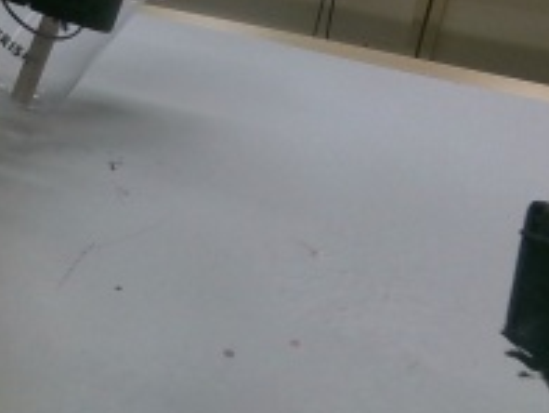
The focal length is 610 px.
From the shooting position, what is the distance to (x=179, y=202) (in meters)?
0.26

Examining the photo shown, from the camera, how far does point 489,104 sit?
40.0 cm

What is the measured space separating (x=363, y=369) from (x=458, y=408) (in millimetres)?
28

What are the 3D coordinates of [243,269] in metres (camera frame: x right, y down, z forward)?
(-0.012, 0.023, 0.227)

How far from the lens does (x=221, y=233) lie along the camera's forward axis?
244mm

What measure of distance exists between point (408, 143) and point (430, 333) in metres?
0.14

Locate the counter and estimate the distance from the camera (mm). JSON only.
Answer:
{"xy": [288, 199], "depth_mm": 272}

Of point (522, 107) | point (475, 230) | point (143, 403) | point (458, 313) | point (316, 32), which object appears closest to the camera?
point (143, 403)

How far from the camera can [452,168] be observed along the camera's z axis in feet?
1.04

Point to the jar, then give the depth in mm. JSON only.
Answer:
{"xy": [57, 29], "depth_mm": 253}

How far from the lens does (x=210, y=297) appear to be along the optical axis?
0.693 ft

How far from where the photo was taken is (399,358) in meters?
0.20

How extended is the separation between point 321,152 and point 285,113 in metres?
0.05

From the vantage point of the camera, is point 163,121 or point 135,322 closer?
point 135,322

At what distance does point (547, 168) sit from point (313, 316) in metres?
0.18

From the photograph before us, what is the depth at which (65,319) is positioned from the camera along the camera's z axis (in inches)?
7.57

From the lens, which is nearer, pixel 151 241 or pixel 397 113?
pixel 151 241

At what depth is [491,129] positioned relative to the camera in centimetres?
36.6

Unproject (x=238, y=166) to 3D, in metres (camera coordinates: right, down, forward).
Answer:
(-0.018, -0.020, 0.293)
